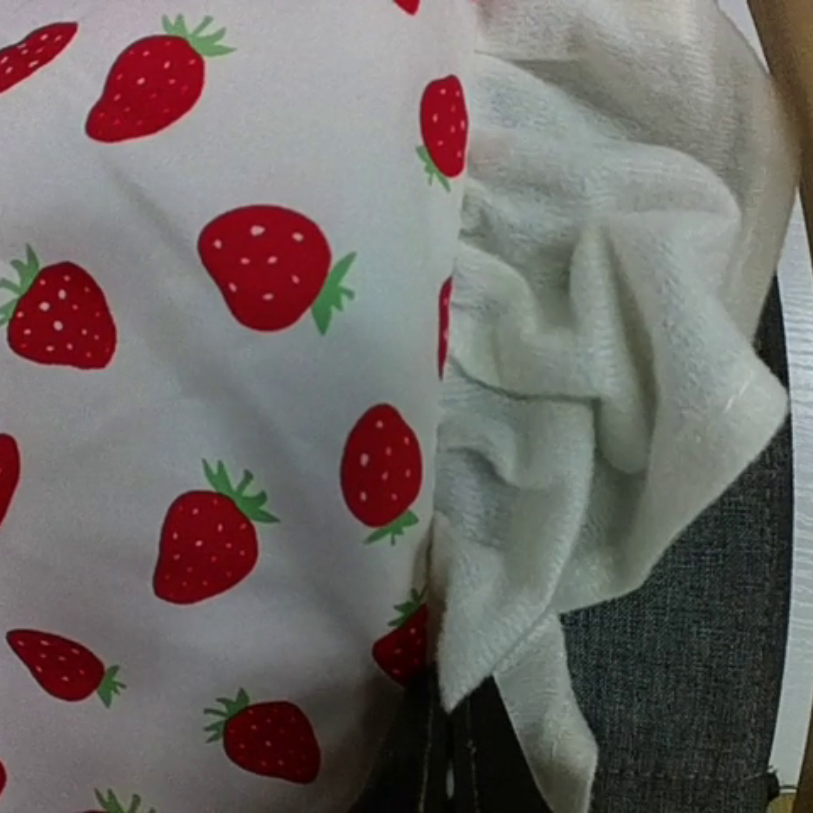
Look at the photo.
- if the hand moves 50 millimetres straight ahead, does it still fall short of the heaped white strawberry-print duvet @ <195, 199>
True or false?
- false
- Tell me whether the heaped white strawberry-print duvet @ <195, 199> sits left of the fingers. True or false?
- true
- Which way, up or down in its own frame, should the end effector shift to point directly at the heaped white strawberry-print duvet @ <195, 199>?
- up
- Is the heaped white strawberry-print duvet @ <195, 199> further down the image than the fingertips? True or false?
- false
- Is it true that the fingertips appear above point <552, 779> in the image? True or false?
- true
